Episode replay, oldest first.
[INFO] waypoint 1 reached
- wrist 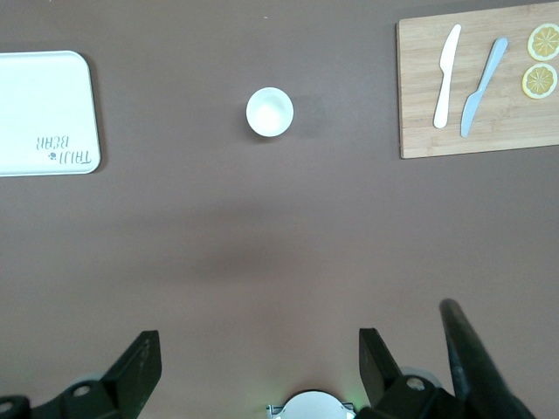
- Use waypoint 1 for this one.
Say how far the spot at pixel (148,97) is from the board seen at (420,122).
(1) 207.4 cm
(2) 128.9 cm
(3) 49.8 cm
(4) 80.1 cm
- 3
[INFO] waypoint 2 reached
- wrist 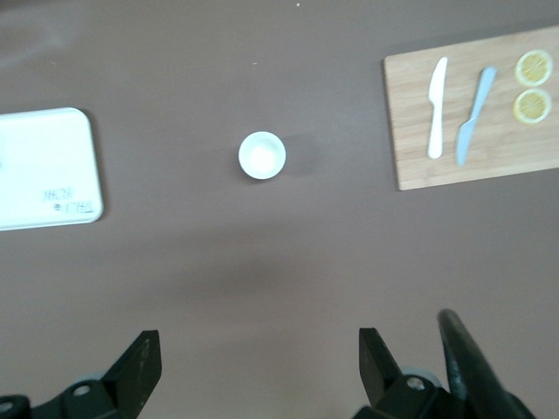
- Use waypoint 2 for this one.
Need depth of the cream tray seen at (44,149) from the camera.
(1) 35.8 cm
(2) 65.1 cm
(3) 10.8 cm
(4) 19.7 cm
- 2
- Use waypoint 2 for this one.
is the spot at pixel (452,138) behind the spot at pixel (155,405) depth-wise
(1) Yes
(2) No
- 2
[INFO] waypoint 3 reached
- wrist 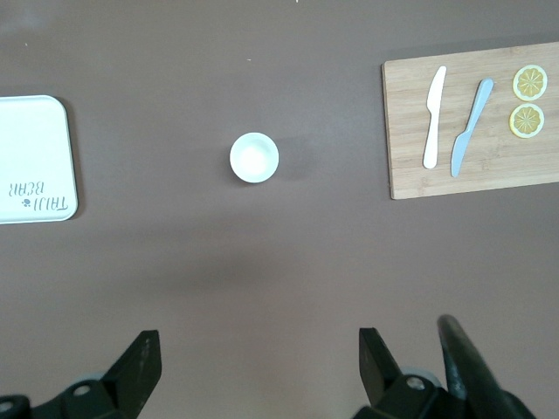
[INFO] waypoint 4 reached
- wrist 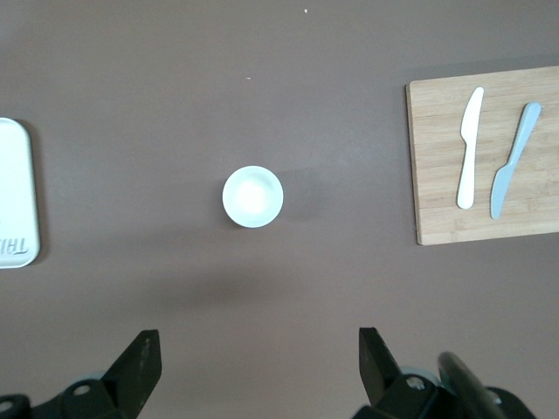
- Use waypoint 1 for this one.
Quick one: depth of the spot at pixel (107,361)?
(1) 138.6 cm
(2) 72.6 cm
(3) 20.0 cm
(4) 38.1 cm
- 2
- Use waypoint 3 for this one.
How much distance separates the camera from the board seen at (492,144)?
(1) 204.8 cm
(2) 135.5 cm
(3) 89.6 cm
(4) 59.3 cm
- 4
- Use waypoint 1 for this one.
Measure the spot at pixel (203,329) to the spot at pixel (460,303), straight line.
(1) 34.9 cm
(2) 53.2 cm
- 2
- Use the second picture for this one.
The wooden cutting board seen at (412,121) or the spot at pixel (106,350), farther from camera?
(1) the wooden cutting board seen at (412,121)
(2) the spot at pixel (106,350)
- 2
